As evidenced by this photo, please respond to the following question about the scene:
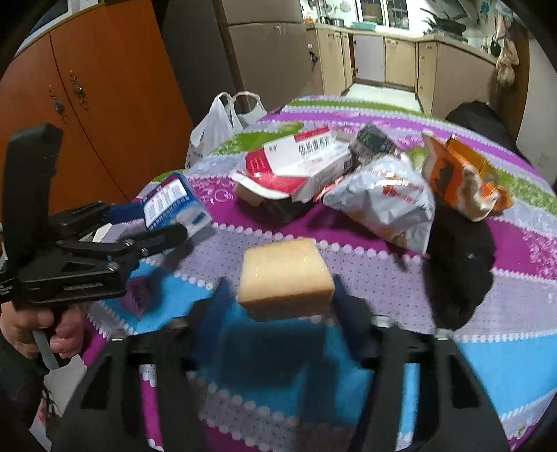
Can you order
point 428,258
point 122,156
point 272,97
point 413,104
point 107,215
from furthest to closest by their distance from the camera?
point 413,104, point 272,97, point 122,156, point 107,215, point 428,258

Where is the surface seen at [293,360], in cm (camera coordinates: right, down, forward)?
(0.7, 7.4, 10.5)

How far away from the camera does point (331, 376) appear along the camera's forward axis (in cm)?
9.5

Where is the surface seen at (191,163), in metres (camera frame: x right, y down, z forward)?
(-0.287, -0.211, 0.620)

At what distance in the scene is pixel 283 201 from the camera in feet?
0.519

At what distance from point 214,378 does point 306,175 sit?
146 mm

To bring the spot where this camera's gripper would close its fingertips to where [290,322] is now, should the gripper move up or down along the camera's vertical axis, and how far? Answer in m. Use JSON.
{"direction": "down", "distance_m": 0.019}

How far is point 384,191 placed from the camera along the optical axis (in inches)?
4.42

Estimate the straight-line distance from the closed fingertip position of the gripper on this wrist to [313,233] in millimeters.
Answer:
50

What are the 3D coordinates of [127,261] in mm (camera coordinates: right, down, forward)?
(-92, 19, 103)

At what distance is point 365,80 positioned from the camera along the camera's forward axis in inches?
85.56

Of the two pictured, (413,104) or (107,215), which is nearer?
(107,215)

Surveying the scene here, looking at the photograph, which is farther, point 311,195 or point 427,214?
point 311,195

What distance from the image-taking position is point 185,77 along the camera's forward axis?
2.143 feet

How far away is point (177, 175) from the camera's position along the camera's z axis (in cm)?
17.2

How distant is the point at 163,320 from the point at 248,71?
0.800m

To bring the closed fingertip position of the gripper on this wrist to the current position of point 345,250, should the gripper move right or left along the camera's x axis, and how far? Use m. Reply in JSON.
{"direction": "right", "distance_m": 0.043}

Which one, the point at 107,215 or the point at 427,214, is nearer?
the point at 427,214

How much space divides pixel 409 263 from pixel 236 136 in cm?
28.8

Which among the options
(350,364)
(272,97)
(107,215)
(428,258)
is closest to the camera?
(350,364)

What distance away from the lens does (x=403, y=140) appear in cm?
22.7

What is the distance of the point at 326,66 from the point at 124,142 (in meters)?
1.510

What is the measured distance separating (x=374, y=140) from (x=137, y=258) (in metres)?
0.198

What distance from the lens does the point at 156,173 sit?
0.704 meters

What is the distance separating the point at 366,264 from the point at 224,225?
0.119 metres

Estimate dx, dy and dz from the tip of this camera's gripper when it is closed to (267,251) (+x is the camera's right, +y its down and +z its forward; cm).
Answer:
(-0.8, -2.5, -2.1)

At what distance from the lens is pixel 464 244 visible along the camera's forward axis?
3.70 inches
